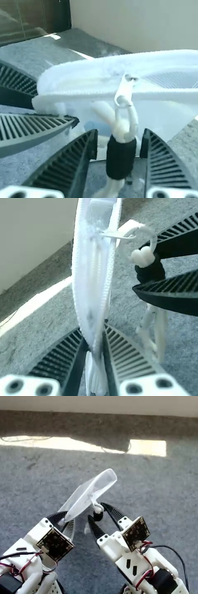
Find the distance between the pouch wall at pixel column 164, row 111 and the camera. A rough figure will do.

~5 in

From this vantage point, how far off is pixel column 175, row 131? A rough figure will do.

~7 in

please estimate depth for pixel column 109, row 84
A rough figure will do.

~5 in

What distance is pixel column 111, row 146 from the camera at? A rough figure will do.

~5 in

